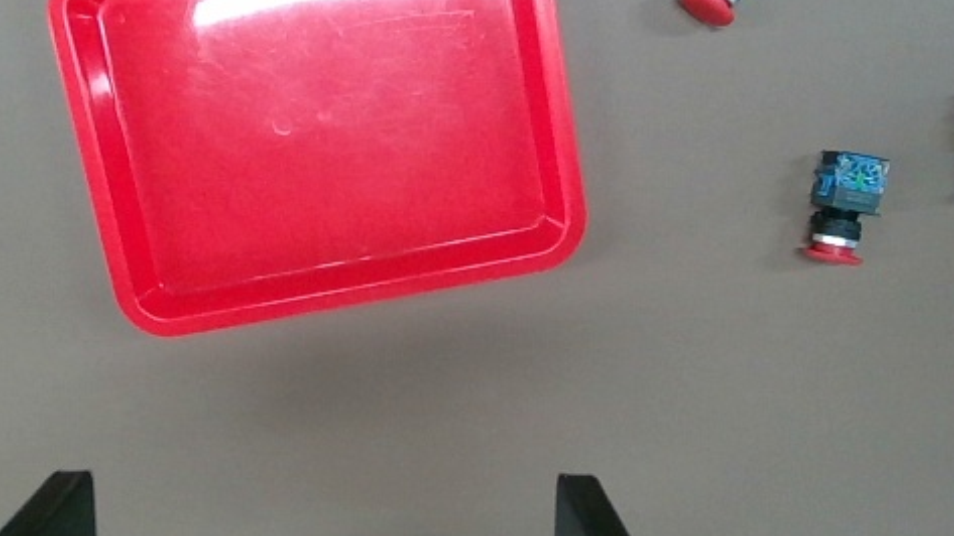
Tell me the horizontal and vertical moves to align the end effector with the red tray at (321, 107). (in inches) 1.2 inches left and 3.5 inches up.
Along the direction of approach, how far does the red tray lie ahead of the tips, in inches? About 15.5 inches.
